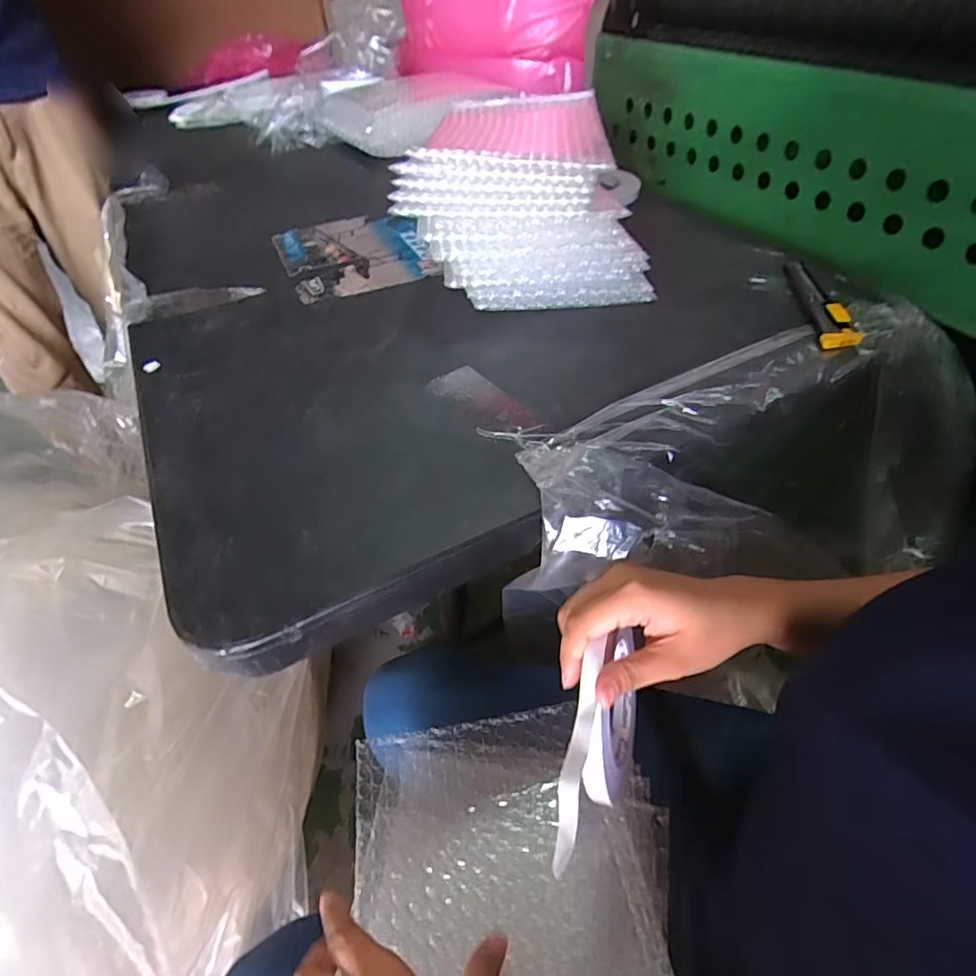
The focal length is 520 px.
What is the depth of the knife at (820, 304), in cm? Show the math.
Opposite edges: (798, 261), (842, 350)
Actual size across the line of sight ≈ 10.0 cm
Size in pixels = √((842 - 798)² + (350 - 261)²) = 99 px
Distance from the camera = focal length · actual size / size in pixels = 520 · 10.0 / 99 = 52.5 cm
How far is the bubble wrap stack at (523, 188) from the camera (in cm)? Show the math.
Opposite edges: (389, 210), (628, 210)
Actual size across the line of sight ≈ 22.0 cm
Size in pixels = 628 - 389 = 239 px
Distance from the camera = focal length · actual size / size in pixels = 520 · 22.0 / 239 = 47.9 cm
